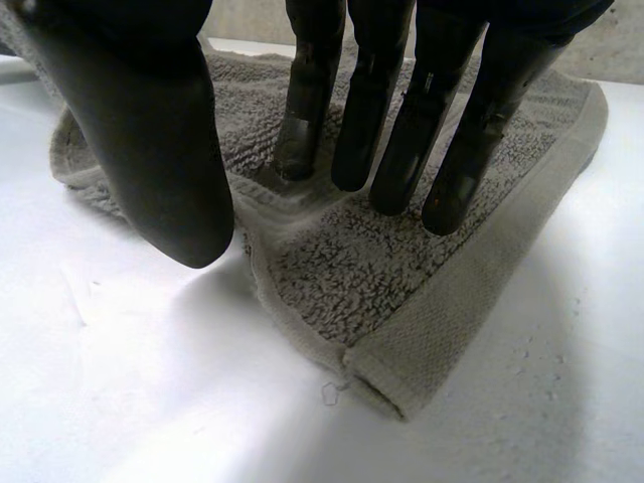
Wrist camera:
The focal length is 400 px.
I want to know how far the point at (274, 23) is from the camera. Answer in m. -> 0.765 m.
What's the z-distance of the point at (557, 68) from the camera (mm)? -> 530 mm.
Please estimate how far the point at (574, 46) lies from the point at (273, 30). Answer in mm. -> 521 mm.
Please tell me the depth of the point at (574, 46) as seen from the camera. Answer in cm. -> 51.0 cm.
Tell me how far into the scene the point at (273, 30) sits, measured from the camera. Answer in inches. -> 30.5 in.
